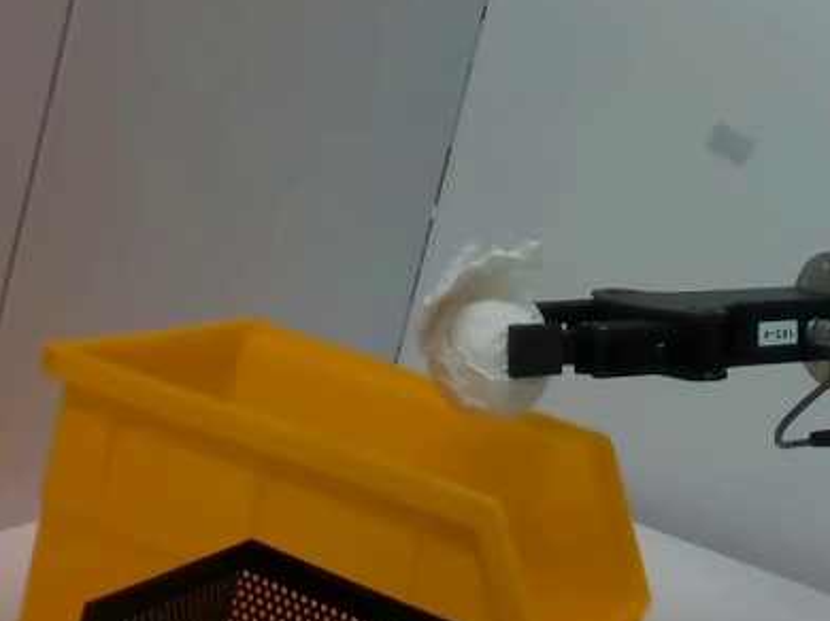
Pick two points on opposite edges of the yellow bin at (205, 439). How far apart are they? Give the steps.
Physical size ≈ 23.2 cm
Edges: (47, 485), (632, 536)
Apparent size = √((632 - 47)² + (536 - 485)²) = 587 px
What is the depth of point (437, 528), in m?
0.435
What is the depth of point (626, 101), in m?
0.917
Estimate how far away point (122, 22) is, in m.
0.598
